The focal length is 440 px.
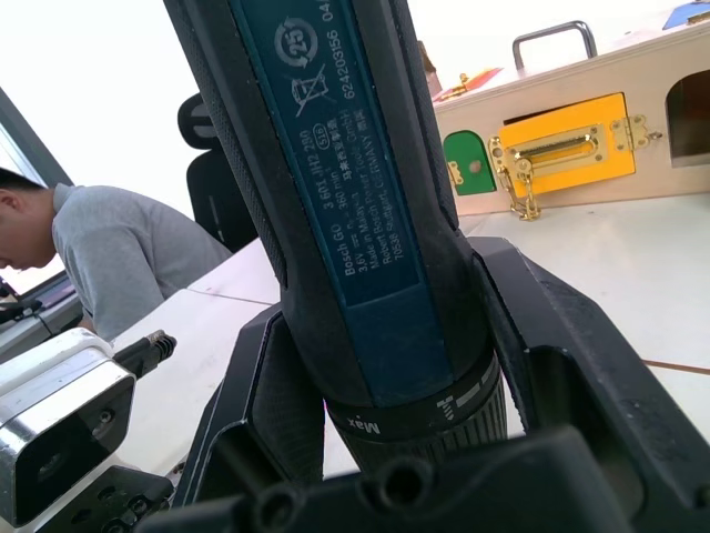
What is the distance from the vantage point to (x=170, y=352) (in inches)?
6.94

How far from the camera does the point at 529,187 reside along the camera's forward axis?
385 mm

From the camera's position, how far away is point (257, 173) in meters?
0.063

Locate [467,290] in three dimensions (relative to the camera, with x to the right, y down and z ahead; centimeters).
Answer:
(1.9, 0.4, 7.3)

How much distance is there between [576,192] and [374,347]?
379 mm

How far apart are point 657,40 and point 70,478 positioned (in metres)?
0.406

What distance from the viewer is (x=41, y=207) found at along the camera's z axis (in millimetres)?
886

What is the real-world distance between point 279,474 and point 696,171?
400mm

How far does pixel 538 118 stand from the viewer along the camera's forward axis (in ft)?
1.198

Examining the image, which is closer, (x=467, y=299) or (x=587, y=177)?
(x=467, y=299)

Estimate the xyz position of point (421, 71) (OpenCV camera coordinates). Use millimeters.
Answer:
(10, -28, 63)

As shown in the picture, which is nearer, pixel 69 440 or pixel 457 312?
pixel 457 312

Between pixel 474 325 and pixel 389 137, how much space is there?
0.035 m

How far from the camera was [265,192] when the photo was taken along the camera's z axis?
0.210ft

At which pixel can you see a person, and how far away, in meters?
(122, 250), 0.849 meters

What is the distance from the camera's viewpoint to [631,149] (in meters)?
0.343

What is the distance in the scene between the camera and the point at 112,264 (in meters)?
0.837

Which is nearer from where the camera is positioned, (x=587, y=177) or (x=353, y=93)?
(x=353, y=93)
